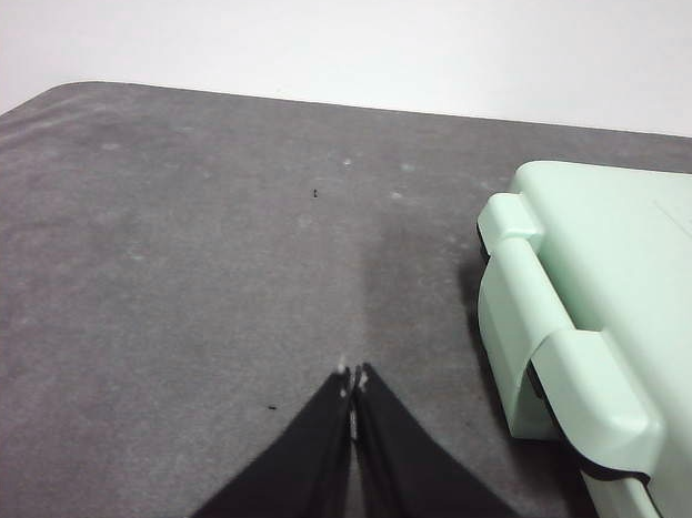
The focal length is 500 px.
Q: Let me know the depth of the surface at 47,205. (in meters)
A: About 0.393 m.
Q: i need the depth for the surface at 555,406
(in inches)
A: About 7.5 in.
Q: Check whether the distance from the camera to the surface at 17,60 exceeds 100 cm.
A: No.
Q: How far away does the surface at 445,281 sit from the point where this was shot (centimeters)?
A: About 35.8 cm.
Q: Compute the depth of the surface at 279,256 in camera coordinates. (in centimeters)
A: About 36.4 cm.
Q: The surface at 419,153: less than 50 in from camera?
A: Yes.
